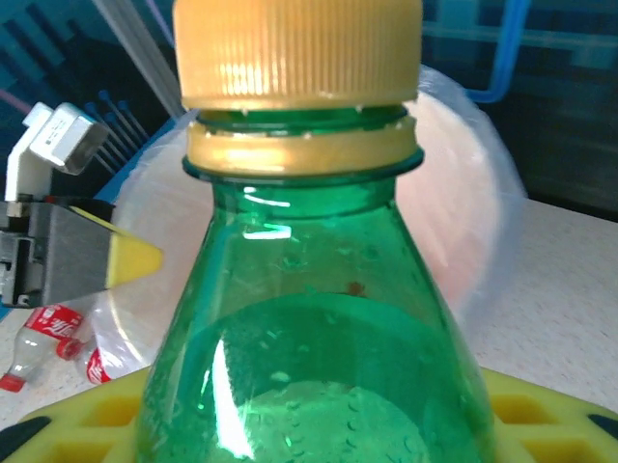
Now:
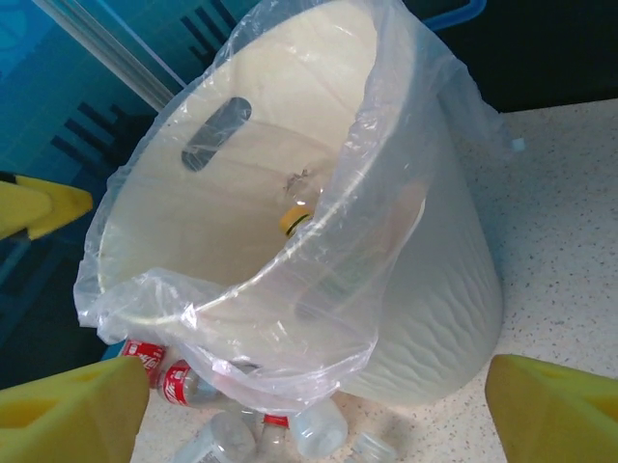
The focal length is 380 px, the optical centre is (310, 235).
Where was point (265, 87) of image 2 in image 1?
hidden
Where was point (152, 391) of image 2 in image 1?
[61, 359]
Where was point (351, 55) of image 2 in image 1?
hidden
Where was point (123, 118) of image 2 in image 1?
[80, 38]
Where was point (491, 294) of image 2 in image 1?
hidden
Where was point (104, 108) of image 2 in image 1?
[59, 20]
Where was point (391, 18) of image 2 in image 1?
[489, 170]
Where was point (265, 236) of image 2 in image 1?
hidden
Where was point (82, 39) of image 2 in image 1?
out of view
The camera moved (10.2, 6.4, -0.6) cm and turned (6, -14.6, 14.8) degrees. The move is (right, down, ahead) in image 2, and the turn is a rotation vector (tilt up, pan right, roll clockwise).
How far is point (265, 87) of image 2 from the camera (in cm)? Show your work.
In image 1: hidden, so can't triangulate
Estimated depth ≈ 35.4 cm
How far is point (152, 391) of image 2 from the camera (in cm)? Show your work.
In image 1: (61, 359)
Lens distortion: small
With the camera's turn undone = (61, 359) rotated by (-6, 14.6, -14.8) degrees = (213, 432)
Parallax in x = 213 - 152 = 61 px
Pixels from centre = 213 - 310 = -97 px
Depth = (focal length · move right - pixels from centre · move ahead) / parallax = (380 · 10.2 - (-97) · (-0.6)) / 61 = (3876 - 58.2) / 61 = 3817.8 / 61 = 62.6 cm
